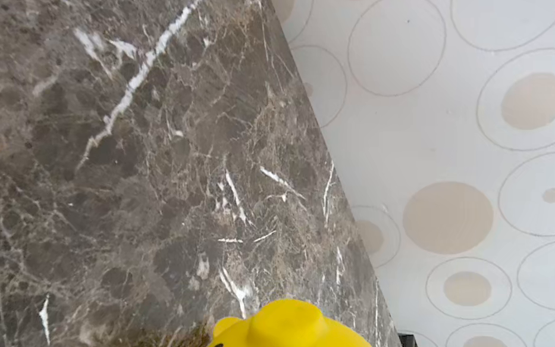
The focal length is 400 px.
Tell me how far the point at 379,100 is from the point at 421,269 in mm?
245

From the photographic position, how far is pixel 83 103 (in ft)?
0.64

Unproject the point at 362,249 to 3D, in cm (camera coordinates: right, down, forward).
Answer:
(10.6, 9.7, 54.1)

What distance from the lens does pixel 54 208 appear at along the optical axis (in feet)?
0.53

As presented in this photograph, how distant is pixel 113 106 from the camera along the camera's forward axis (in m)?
0.21

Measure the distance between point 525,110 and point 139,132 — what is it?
0.46m

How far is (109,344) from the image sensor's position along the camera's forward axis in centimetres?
16.6

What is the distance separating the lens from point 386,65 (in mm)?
540

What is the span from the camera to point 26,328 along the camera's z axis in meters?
0.14

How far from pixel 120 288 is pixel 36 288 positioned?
44mm

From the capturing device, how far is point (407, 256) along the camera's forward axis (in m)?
0.63

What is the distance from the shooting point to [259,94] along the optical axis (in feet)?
1.26

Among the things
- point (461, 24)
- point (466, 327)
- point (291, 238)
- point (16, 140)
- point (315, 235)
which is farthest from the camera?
point (466, 327)

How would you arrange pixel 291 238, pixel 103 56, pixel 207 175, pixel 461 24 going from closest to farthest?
pixel 103 56 < pixel 207 175 < pixel 291 238 < pixel 461 24

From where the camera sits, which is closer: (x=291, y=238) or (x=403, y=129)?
(x=291, y=238)

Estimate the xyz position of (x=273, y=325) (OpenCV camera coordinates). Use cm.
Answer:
(-0.2, 6.2, 16.8)

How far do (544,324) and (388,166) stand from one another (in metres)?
0.30

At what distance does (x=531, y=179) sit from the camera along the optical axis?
546 millimetres

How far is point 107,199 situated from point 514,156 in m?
0.50

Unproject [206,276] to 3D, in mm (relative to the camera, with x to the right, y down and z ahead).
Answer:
(-46, 61, 244)

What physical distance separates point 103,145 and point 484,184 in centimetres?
50.0

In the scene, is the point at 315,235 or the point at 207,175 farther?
the point at 315,235

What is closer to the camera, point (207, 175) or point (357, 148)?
point (207, 175)
